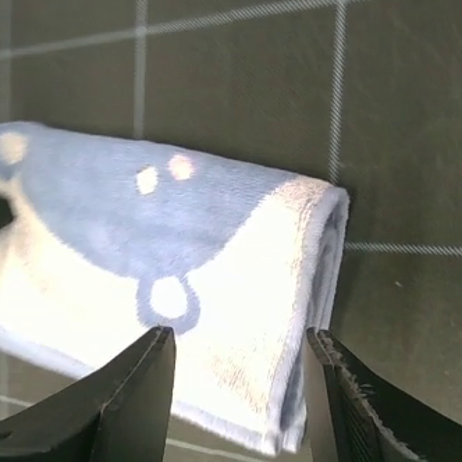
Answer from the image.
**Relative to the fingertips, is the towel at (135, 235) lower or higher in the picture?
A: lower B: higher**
B

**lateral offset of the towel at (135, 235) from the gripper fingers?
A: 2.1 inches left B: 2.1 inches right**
A

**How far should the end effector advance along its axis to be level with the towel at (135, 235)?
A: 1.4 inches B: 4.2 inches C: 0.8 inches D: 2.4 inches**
B

